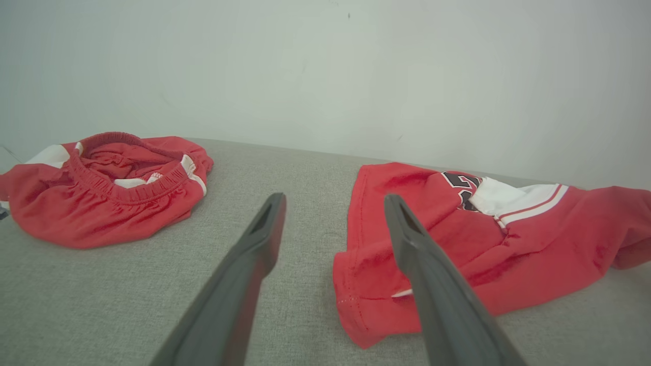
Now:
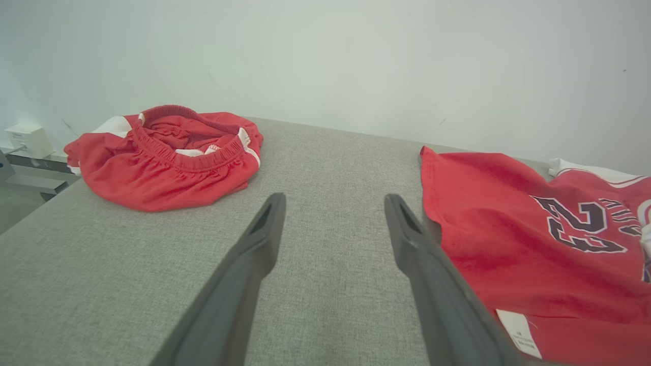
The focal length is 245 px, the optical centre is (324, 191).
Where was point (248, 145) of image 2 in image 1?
[193, 172]
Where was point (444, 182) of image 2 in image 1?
hidden
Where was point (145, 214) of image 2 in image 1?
[77, 252]
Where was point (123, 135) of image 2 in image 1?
[59, 166]
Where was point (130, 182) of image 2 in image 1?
[63, 217]
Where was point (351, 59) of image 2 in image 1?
[306, 80]
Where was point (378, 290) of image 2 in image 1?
[319, 317]
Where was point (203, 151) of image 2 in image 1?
[145, 180]
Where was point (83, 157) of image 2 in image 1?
[13, 192]
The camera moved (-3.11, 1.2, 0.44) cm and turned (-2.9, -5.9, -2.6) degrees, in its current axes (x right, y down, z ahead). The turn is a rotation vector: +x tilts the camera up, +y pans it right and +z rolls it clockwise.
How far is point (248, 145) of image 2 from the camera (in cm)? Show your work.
In image 1: (193, 172)
Lens distortion: small
With the camera's turn undone = (193, 172) rotated by (2.9, 5.9, 2.6) degrees = (224, 156)
Disparity in x = 224 − 248 = -24 px
Pixels from centre = 224 − 324 = -100 px
Depth = (focal length × move right − pixels from centre × move ahead) ÷ disparity = (245 × (-3.11) − (-100) × 0.44) ÷ (-24) = (-761.95 − (-44)) ÷ (-24) = -717.95 ÷ (-24) = 29.9 cm
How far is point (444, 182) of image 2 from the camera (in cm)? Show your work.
In image 1: hidden, so can't triangulate
Depth by eye ≈ 31.6 cm
